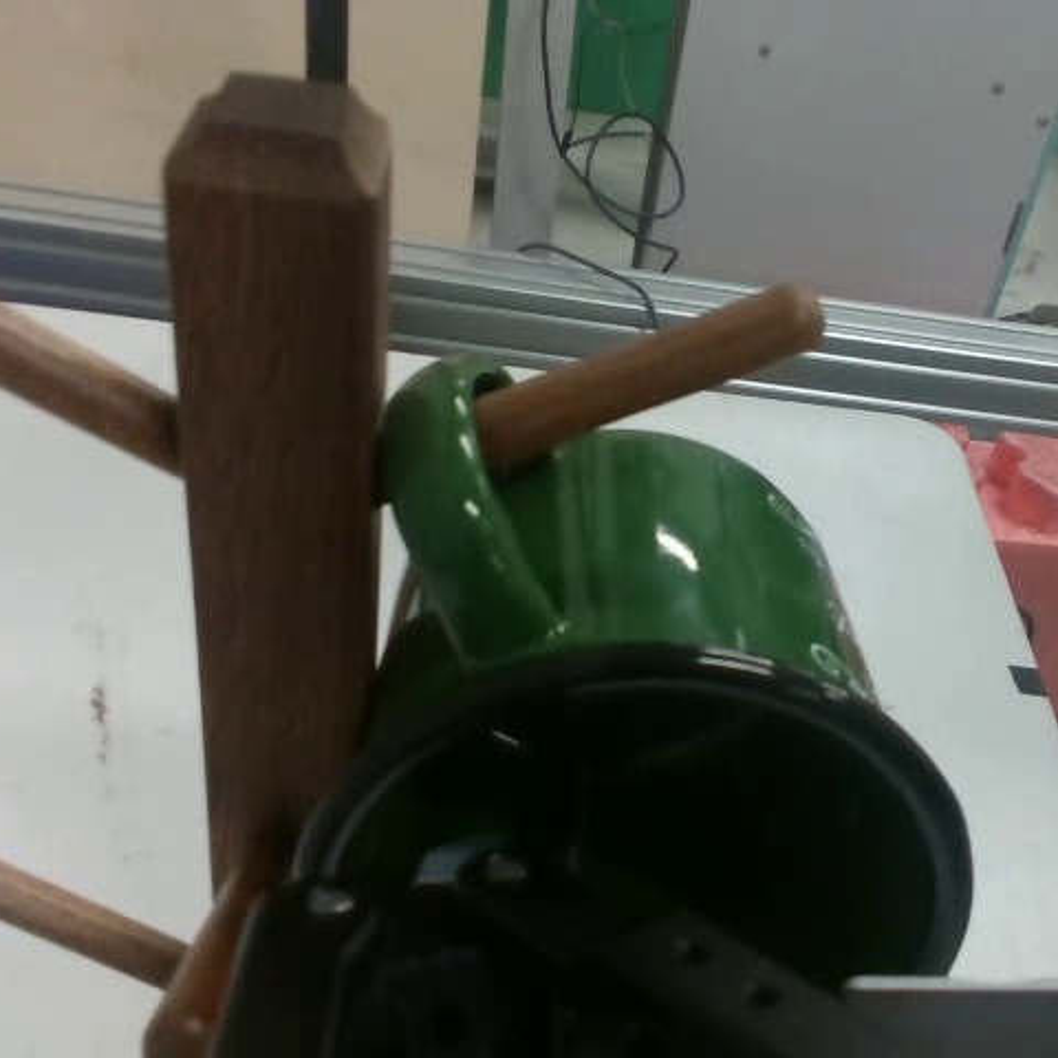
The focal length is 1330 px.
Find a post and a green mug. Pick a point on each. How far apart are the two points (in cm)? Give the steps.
Post: pixel (278, 164), depth ≈ 14.5 cm
Green mug: pixel (624, 688), depth ≈ 16.2 cm
Offset in the image plane ≈ 7.0 cm
Depth offset = 16.2 - 14.5 = 1.7 cm
Distance = √(offset in the image plane² + depth offset²) = √(7.0² + 1.7²) = 7.2 cm
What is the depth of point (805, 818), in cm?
20.4
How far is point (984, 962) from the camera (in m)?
0.462
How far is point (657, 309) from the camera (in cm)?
88.1
